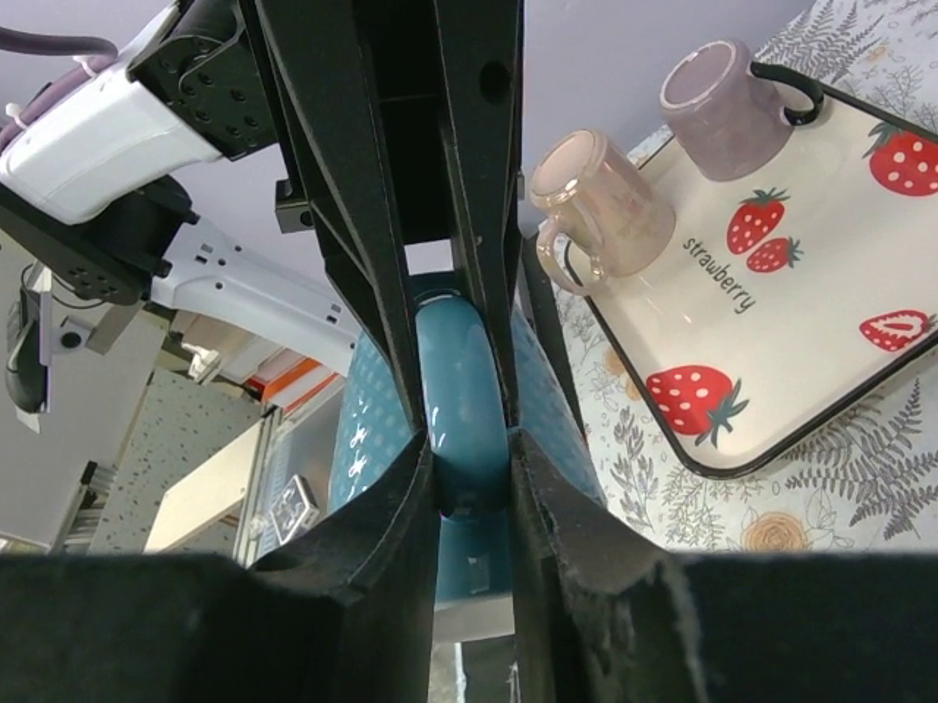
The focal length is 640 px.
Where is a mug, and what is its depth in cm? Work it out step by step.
Pixel: (603, 205)
Opposite edges: (539, 164), (637, 271)
Apparent size = sqrt((637 - 539)**2 + (271 - 164)**2) = 145 px
True size ~ 13.3 cm
Distance = focal length * true size / apparent size = 640 * 13.3 / 145 = 58.7 cm
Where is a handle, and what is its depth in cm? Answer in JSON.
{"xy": [767, 72], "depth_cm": 50.7}
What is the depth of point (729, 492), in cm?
42.7
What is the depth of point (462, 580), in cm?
12.6
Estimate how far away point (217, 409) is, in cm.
257.0
